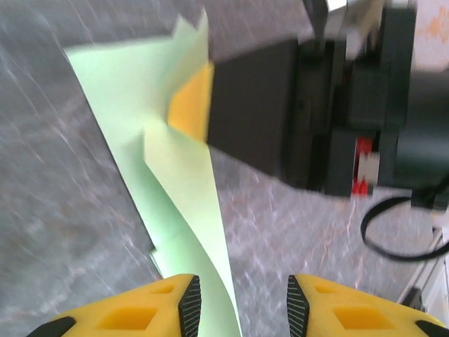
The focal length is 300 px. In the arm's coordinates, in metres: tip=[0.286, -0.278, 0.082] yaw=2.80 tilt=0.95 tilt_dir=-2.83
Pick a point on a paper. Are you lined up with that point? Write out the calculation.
Paper: pixel (129, 80)
Going straight down, the gripper lands at: (134, 257)
Error right in the picture ~ -0.004 m
Error up in the picture ~ 0.085 m
Picture right, in the arm's axes = (cos(yaw), sin(yaw)) = (cos(2.80), sin(2.80)) = (-0.942, 0.335)
Picture up, in the arm's axes = (-sin(yaw), cos(yaw)) = (-0.335, -0.942)
Move = error right * picture right + error up * picture up = -0.004 * (-0.942, 0.335) + 0.085 * (-0.335, -0.942) = (-0.025, -0.081) m
Goal = tip + move = (0.286, -0.278) + (-0.025, -0.081) = (0.261, -0.359) m
Length of the move = sqrt((-0.025)**2 + (-0.081)**2) = 0.085 m
Lined up (within 0.02 m)? 0.085 >= 0.02, so no
